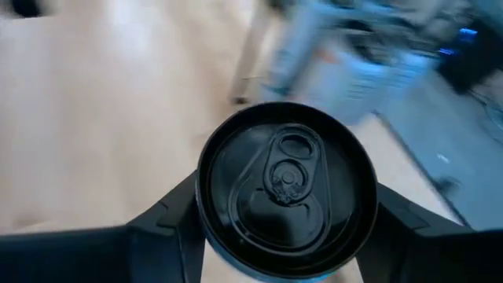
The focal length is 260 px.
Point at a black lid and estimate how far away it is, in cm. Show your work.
Pixel: (281, 185)
Edge pixels: (203, 190), (374, 190)
Span in the image = 374 - 203 = 171 px
Real span ≈ 5.5 cm
Depth = focal length × real span / span in the image = 260 × 5.5 / 171 = 8.4 cm
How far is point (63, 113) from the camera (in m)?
0.315
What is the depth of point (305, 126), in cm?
9.3
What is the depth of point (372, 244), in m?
0.081
